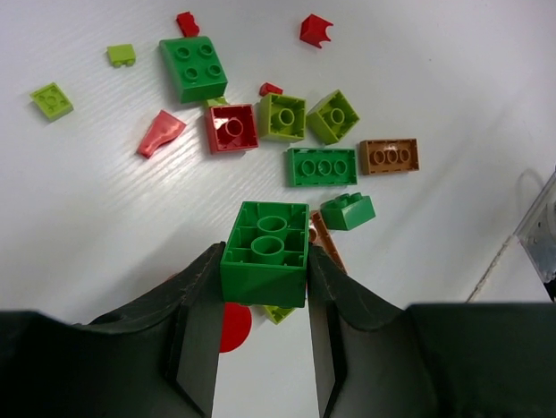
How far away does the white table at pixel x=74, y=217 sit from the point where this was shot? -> 22.6cm.
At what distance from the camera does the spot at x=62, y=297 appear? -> 22.2cm.
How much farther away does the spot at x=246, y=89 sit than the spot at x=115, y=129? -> 4.1cm.
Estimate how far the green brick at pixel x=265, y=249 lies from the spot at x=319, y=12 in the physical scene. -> 25.6cm.
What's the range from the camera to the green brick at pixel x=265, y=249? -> 14.1cm.
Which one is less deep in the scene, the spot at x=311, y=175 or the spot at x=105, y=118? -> The spot at x=105, y=118.
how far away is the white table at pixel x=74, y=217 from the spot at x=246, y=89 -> 15.5cm.
